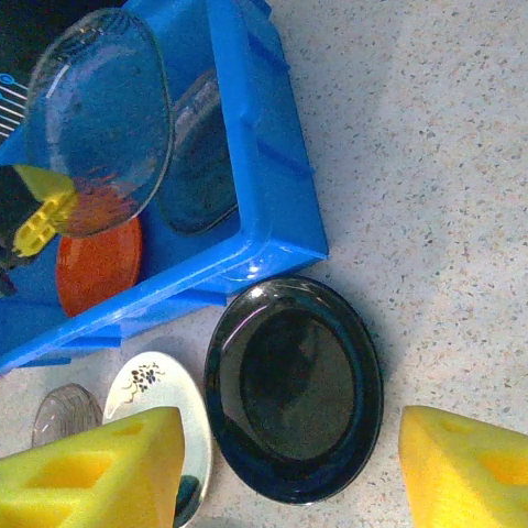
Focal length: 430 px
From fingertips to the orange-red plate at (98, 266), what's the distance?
0.422 m.
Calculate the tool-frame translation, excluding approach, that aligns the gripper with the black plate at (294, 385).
Right 0.005 m, then down 0.136 m.
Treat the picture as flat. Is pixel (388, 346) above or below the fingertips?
Above.
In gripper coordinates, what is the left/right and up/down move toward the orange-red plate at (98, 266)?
Left 0.203 m, then down 0.131 m.
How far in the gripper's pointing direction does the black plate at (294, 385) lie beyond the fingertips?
0.167 m.
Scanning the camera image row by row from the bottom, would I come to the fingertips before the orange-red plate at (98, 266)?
Yes.
